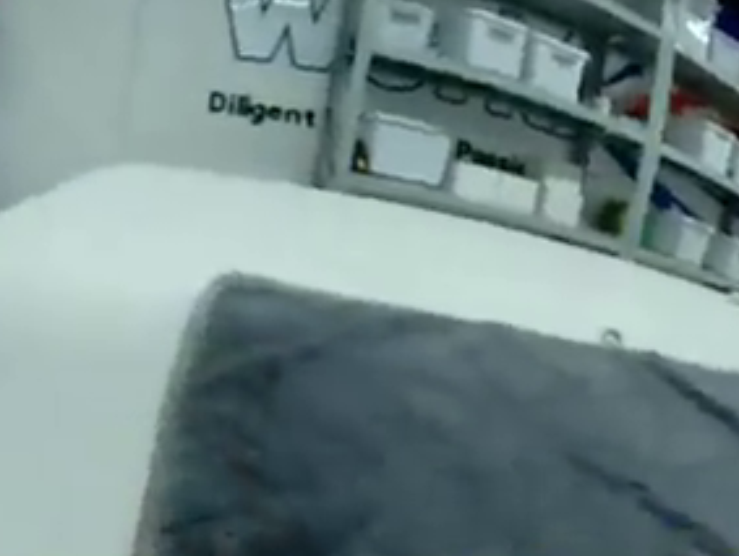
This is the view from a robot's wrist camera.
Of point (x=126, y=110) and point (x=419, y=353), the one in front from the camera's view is point (x=419, y=353).
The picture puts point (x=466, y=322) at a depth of 0.42 m.
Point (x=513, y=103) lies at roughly 3.17 m from the camera.
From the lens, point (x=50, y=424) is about 0.18 m away.
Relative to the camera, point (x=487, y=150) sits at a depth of 3.25 m.
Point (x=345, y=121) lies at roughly 2.30 m from the camera.
